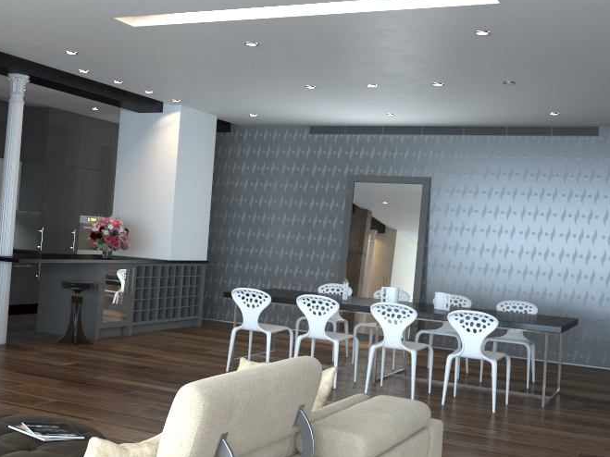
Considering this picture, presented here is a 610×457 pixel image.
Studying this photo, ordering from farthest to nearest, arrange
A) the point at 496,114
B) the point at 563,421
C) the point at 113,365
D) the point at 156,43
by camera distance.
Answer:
the point at 496,114
the point at 113,365
the point at 156,43
the point at 563,421

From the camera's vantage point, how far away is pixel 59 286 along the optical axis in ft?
32.1

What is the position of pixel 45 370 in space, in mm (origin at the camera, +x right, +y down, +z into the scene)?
(-2331, 1276, 7372)

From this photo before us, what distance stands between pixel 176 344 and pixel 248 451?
24.0ft

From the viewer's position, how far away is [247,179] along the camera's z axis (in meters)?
12.4

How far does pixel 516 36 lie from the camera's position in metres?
6.29

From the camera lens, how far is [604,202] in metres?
10.3

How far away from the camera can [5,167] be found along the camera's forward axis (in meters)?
8.71

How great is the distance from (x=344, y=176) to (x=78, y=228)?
164 inches

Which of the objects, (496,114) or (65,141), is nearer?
(496,114)

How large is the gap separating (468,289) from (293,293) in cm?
299

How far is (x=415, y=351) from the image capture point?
7.26m

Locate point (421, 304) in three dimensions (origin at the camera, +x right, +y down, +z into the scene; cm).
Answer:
(122, 80, 868)

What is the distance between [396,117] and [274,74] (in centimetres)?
274

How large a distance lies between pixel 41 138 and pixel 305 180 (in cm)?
387

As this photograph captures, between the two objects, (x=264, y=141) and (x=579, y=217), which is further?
(x=264, y=141)

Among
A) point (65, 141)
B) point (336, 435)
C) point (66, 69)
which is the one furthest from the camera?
point (65, 141)

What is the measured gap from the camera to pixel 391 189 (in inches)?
449

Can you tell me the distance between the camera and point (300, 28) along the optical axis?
6437 millimetres

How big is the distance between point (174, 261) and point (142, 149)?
1585mm

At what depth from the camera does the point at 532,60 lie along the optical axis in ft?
23.1

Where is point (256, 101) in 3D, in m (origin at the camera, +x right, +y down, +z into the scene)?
(-0.60, -1.58, 10.10)

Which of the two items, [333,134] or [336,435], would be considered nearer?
[336,435]
